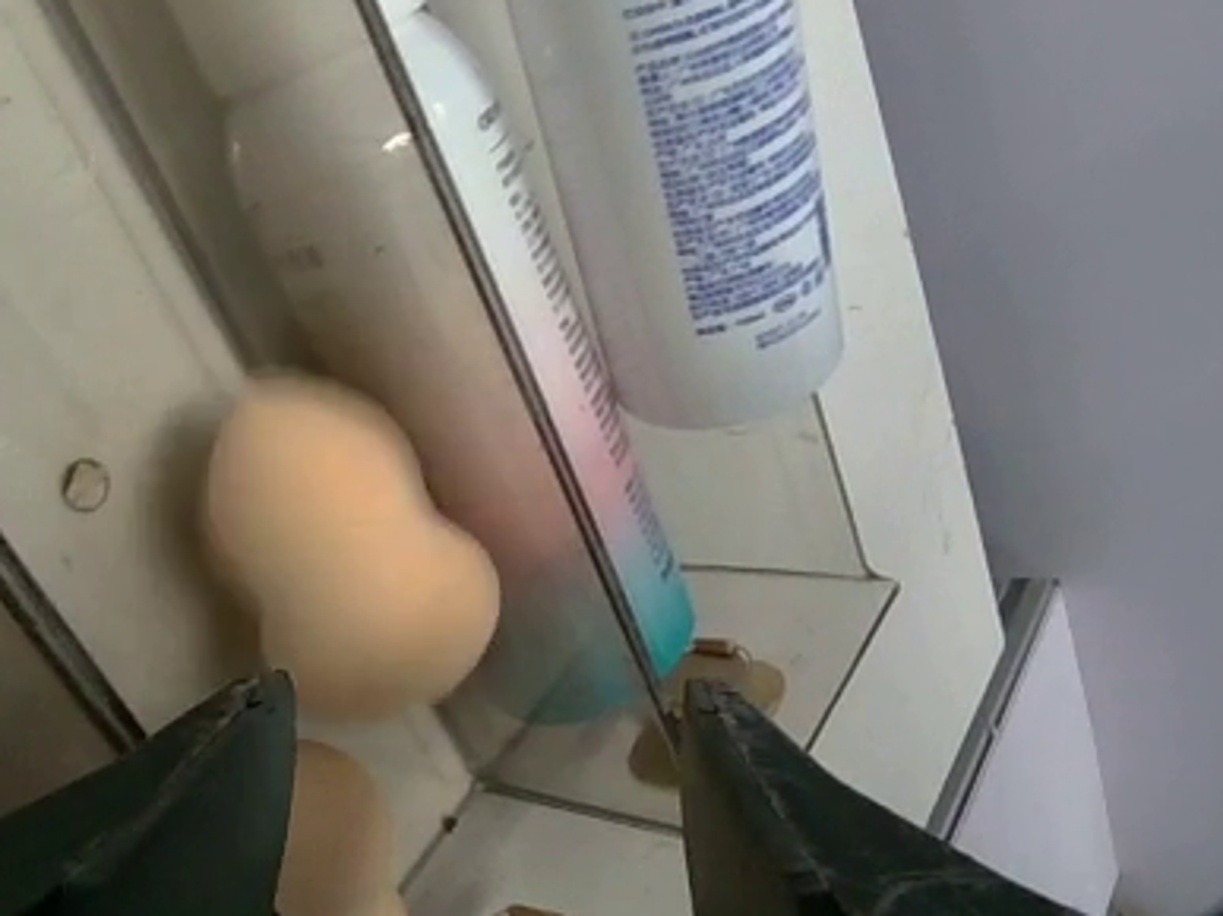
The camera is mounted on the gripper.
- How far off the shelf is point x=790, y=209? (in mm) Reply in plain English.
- It's 81 millimetres up.
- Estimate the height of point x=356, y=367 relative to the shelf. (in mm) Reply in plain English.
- It's 25 millimetres up.
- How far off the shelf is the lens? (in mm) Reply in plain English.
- The camera is at 177 millimetres.
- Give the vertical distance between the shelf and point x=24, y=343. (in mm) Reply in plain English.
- It's 0 millimetres up.
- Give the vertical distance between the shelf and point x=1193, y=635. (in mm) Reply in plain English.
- Its height is 59 millimetres.
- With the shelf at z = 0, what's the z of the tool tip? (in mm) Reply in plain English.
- The drop is 79 millimetres.
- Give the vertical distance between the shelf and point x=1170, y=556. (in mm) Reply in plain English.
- Its height is 54 millimetres.
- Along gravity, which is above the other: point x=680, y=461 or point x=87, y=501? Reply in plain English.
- Point x=680, y=461 is higher.
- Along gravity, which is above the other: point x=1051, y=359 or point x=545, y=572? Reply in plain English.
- It's point x=545, y=572.
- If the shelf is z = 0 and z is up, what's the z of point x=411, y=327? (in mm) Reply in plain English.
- Its height is 37 millimetres.
